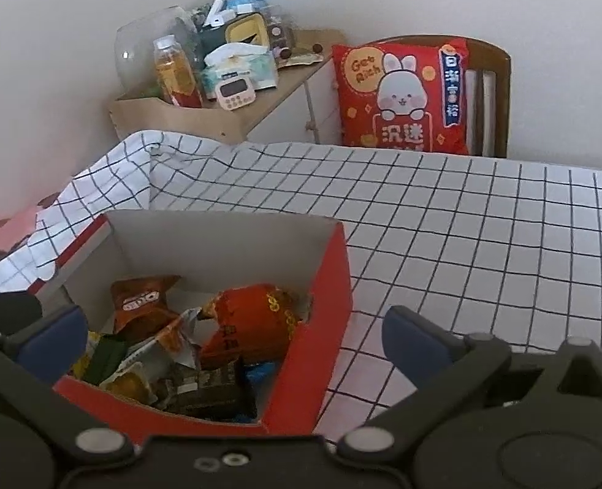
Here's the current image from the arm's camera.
Euclidean point [438, 265]–point [100, 207] (inches): 20
Euclidean point [260, 221]–point [336, 394] (inches): 7
Euclidean point [457, 298]–point [344, 261] (inches): 5
distance from camera to point [260, 221] (inches): 17
